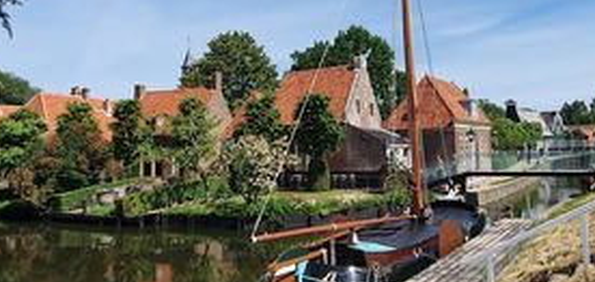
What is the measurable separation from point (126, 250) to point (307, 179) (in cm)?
1556

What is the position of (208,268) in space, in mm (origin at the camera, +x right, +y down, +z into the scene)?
(-3028, 4424, 23137)

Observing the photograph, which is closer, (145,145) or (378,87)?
(145,145)

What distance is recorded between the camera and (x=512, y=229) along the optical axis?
20.7 meters

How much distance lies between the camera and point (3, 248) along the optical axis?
96.6ft

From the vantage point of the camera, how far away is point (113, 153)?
41454mm

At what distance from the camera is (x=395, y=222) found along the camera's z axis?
2140cm

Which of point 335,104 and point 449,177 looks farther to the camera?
point 335,104

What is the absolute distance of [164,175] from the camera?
4957 cm

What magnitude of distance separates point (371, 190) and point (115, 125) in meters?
16.4

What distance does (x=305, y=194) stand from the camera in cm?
3790

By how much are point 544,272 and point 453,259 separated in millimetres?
6532

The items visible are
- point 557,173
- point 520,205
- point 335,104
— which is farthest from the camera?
point 335,104

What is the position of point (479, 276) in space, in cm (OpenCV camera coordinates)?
(387, 287, 1330)

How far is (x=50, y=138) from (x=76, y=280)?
65.3ft

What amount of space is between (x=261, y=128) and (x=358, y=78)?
1371 centimetres

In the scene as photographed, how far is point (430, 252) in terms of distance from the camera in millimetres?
18102

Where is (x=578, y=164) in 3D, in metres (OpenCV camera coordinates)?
(15.72, 1.33, 34.21)

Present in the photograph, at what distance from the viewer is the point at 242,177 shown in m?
33.6

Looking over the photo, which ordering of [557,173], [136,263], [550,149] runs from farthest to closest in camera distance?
1. [550,149]
2. [557,173]
3. [136,263]

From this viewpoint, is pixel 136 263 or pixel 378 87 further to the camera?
pixel 378 87

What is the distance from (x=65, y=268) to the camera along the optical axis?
24580 millimetres

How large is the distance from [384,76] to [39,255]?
53.9 metres
